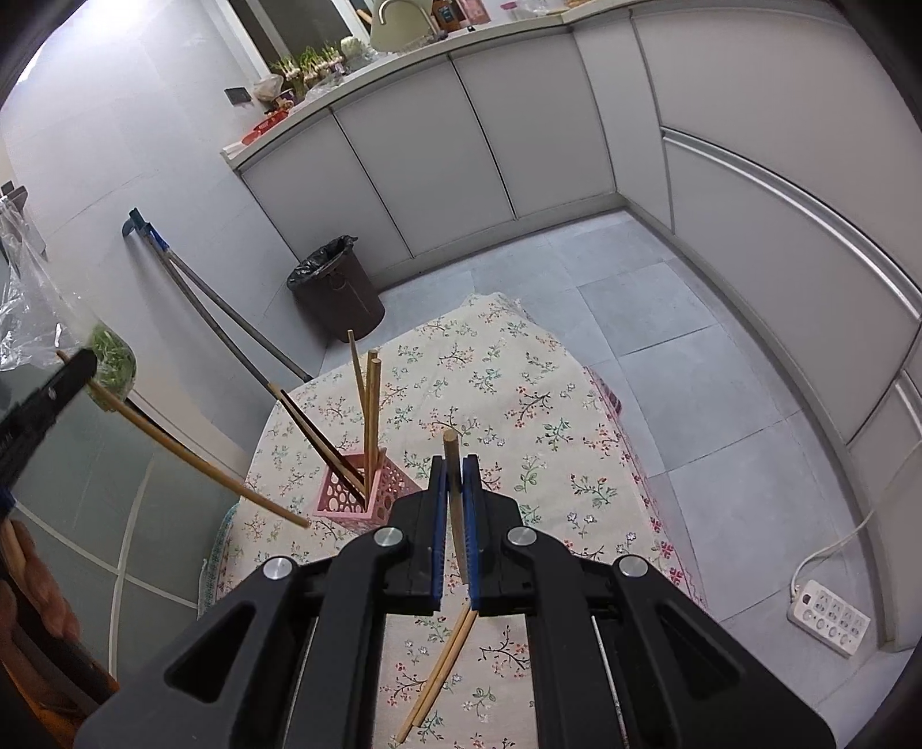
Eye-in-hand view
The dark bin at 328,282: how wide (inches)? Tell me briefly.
Measured across, the dark bin at 328,282 comes to 9.0 in.
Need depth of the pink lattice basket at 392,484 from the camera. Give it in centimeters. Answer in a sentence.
The pink lattice basket at 392,484 appears at a camera distance of 35.8 cm.
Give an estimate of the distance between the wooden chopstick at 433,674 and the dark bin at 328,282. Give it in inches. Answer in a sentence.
The actual distance between the wooden chopstick at 433,674 and the dark bin at 328,282 is close to 41.5 in.
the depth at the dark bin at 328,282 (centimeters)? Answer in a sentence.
The camera is separated from the dark bin at 328,282 by 103.9 cm.
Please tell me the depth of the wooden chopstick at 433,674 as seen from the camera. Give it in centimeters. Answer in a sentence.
Measured from the camera, the wooden chopstick at 433,674 is 26.2 cm away.
